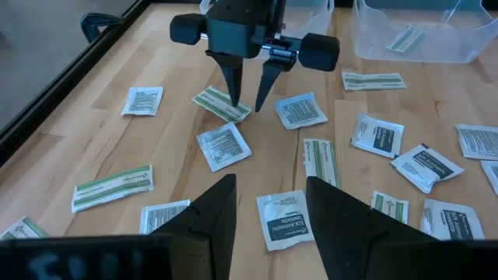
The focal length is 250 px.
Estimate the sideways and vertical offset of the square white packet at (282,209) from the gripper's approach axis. Move the gripper 2.2 cm right and 9.7 cm down.
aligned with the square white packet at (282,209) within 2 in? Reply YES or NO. NO.
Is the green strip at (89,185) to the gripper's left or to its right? Confirmed: left.
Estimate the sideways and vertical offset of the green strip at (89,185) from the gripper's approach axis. The in-plane displacement from the gripper axis to the green strip at (89,185) amounts to 19.7 cm left and 8.9 cm down.
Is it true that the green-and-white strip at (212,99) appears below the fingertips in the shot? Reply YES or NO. NO.
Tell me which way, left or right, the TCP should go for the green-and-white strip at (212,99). I'm going with left.
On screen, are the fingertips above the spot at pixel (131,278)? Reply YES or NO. YES.
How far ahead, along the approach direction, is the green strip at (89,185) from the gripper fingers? 15.5 cm ahead.
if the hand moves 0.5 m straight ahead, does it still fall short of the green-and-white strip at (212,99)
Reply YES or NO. NO.
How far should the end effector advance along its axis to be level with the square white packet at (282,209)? 12.2 cm forward.
